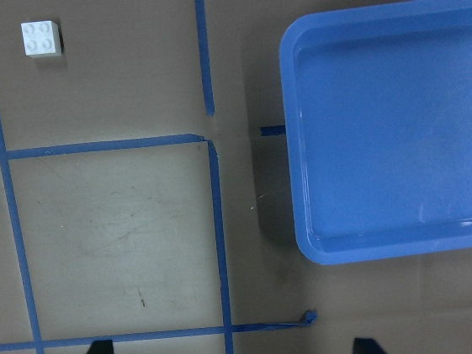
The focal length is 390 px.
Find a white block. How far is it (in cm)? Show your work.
Position in the image: (40, 34)
Opposite edges: (24, 40), (59, 37)
Size in the image = √((59 − 24)² + (40 − 37)²) = 35 px
Real size ≈ 3.6 cm
Depth = focal length × real size / size in the image = 390 × 3.6 / 35 = 40.1 cm
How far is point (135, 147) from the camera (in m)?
0.45
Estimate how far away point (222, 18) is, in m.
0.42
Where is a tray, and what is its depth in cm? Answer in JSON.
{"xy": [377, 77], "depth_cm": 42.7}
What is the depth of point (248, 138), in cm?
44.2
